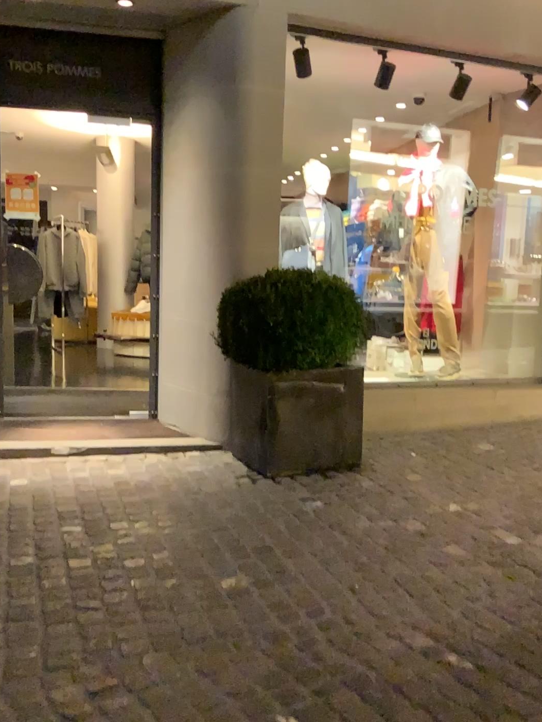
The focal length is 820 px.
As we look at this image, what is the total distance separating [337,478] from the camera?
177 inches

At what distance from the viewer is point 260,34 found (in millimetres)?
4879

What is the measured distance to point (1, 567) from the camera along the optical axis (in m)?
3.22

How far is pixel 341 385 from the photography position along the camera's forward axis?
4567mm

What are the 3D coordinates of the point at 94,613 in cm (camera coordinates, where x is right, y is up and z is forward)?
(-61, -87, 282)

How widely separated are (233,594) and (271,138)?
292 cm

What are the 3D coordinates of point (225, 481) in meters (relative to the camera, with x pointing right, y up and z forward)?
(-0.25, -0.66, 4.47)

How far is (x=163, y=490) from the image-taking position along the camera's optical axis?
169 inches

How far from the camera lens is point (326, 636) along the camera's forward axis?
2673 mm

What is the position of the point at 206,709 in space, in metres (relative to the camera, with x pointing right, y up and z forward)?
(-0.18, -0.96, 2.23)

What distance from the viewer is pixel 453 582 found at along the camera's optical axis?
3098 mm

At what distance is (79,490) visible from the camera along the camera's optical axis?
424 centimetres

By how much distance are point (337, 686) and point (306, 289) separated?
244 cm

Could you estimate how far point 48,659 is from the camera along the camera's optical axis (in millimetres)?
2513

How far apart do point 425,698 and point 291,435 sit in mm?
2262
